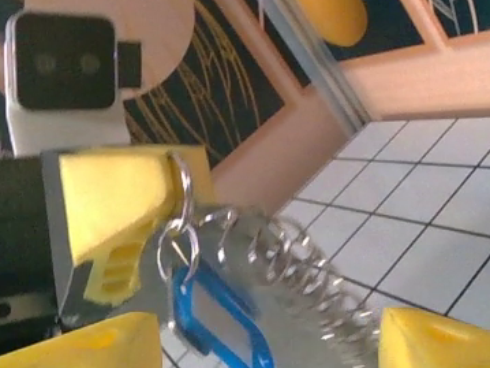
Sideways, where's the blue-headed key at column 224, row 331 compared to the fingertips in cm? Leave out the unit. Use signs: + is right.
-1.1

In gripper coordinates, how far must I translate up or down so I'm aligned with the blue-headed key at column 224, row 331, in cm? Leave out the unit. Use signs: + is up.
-3.8

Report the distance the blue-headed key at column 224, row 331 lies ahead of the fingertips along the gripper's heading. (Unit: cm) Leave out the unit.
3.8

